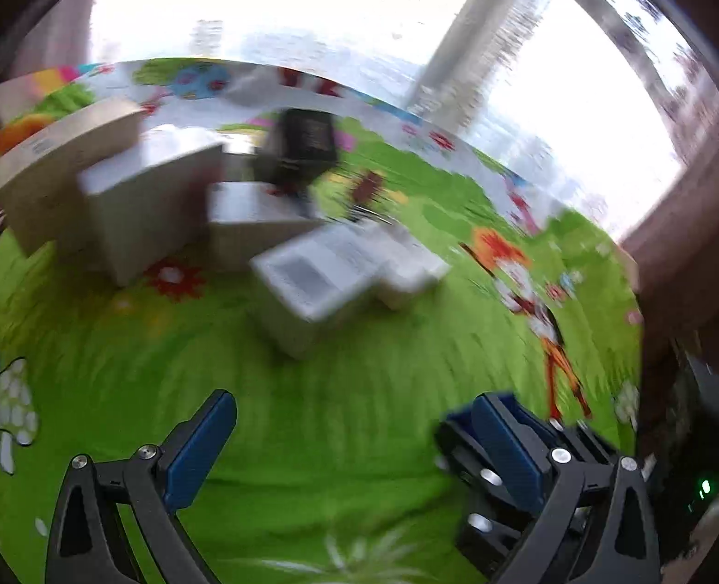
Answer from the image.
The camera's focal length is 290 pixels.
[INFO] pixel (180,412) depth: 10.7cm.
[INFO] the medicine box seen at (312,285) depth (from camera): 12.9cm.
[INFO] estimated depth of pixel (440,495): 12.6cm.
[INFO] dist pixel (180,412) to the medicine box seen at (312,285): 9.0cm.
